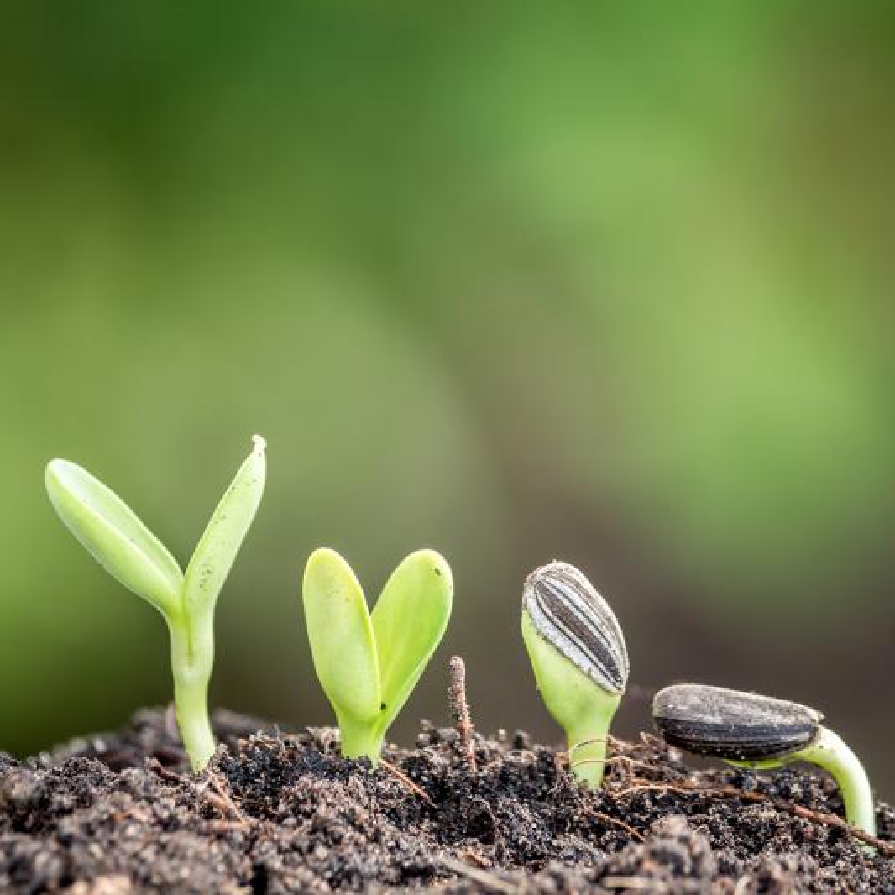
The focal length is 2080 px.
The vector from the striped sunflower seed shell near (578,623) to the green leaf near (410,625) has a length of 0.013 meters.
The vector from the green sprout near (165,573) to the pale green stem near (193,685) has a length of 0.010 meters.
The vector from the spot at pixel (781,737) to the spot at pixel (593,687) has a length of 0.015 meters.
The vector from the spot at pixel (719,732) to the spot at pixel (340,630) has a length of 0.030 meters.
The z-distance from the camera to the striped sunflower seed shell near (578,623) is 0.164 meters.
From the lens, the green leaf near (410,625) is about 0.163 meters away.
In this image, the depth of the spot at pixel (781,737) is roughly 0.162 meters.
